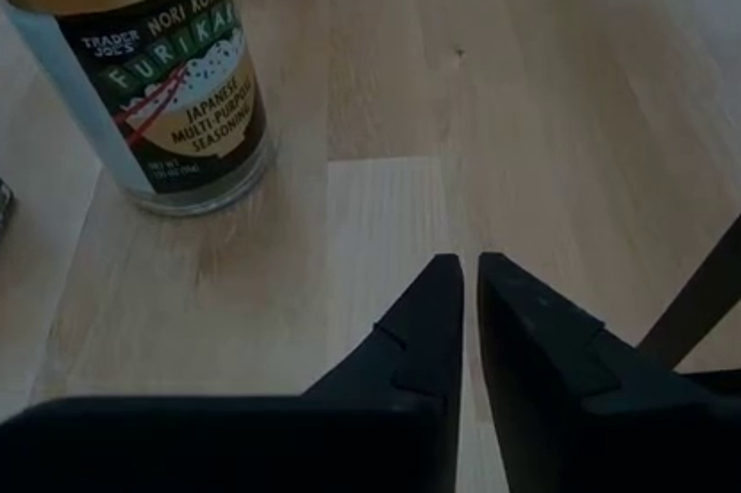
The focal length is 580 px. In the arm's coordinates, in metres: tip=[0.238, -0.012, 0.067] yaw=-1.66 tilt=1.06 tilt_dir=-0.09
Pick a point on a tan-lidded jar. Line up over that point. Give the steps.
Tan-lidded jar: at (124, 25)
Going straight down, the gripper lands at: (444, 419)
Gap right in the picture ≈ -0.087 m
Gap up in the picture ≈ 0.072 m
Picture right, in the arm's axes = (cos(yaw), sin(yaw)) = (cos(-1.66), sin(-1.66)) = (-0.089, -0.996)
Picture up, in the arm's axes = (-sin(yaw), cos(yaw)) = (0.996, -0.089)
Move = gap right × picture right + gap up × picture up = -0.087 × (-0.089, -0.996) + 0.072 × (0.996, -0.089) = (0.079, 0.080) m
Goal = tip + move = (0.238, -0.012) + (0.079, 0.080) = (0.317, 0.068) m
Distance to move = √(0.079² + 0.080²) = 0.112 m
Lined up before the move (within 0.02 m)? 0.112 ≥ 0.02, so no
